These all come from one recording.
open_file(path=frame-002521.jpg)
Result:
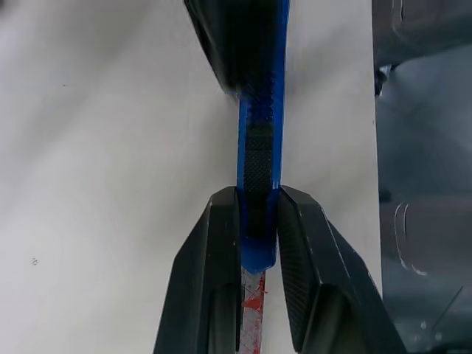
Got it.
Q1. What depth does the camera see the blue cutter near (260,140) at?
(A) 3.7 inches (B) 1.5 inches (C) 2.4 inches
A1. A

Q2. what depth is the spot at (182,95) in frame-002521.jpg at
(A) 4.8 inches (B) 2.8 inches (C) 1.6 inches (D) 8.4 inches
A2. A

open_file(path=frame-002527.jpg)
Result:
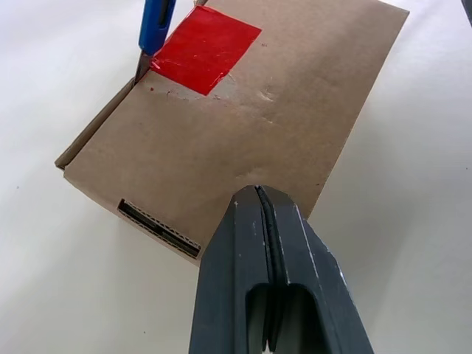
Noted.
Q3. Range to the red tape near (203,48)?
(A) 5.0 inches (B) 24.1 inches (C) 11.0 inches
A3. A

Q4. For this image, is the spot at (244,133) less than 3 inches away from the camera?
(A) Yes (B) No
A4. B

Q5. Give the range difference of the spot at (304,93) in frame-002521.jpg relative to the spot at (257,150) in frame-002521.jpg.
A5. 0.8 inches.

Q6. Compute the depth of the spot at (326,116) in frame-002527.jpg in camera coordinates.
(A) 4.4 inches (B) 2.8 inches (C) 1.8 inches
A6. A

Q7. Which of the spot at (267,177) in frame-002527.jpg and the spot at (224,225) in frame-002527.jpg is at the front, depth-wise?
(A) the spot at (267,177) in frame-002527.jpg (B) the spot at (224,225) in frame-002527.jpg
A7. B

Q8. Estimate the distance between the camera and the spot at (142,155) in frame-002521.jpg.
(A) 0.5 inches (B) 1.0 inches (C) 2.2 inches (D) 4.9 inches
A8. D

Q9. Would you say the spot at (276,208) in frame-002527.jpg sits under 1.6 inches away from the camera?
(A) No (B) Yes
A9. A

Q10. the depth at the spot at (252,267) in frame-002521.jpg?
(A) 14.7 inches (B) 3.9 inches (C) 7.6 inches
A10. B

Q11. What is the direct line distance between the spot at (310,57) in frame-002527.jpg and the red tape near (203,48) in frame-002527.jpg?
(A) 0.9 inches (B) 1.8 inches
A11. B

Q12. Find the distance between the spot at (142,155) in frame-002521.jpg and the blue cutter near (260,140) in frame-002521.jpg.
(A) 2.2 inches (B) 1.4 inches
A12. A

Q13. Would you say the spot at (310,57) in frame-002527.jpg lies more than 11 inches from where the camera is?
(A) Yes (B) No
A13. B

